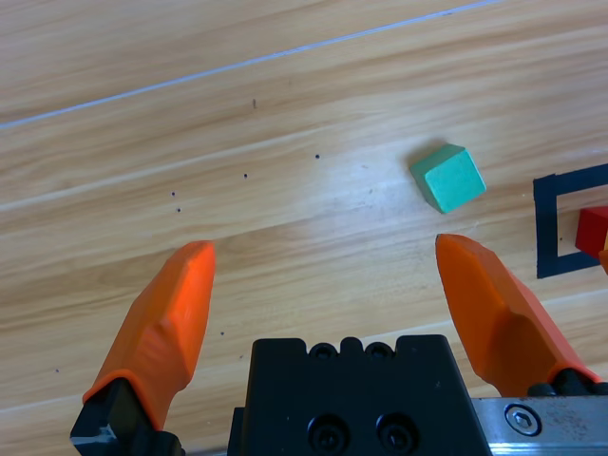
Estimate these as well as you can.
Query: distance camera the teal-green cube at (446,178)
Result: about 11.8 in
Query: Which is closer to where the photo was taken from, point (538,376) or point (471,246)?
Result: point (538,376)
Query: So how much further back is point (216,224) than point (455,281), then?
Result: about 8.9 in
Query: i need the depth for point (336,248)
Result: about 14.3 in
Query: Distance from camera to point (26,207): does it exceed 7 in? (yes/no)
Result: yes
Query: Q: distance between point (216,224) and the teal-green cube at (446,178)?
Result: about 8.2 in
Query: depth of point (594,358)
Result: about 15.8 in
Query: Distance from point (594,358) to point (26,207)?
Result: about 23.7 in
